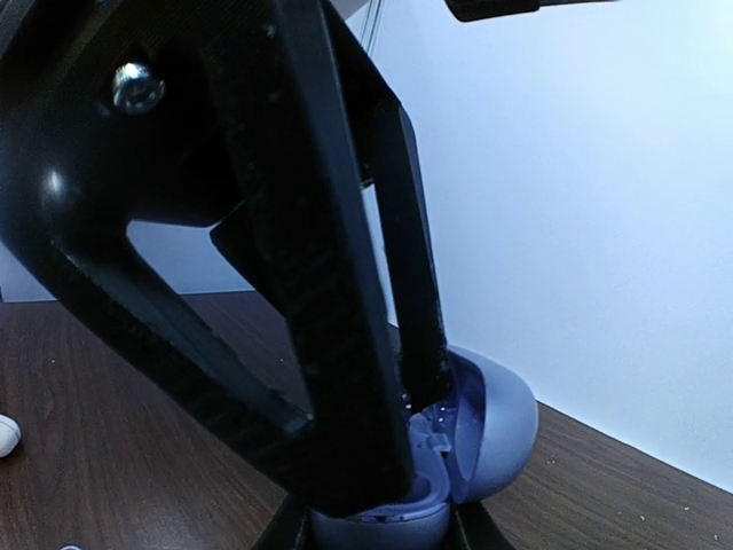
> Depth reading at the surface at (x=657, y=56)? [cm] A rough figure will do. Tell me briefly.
42cm or so.
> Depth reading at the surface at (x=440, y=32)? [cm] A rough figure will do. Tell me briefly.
70cm or so.
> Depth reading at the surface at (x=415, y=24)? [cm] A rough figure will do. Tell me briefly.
75cm or so.
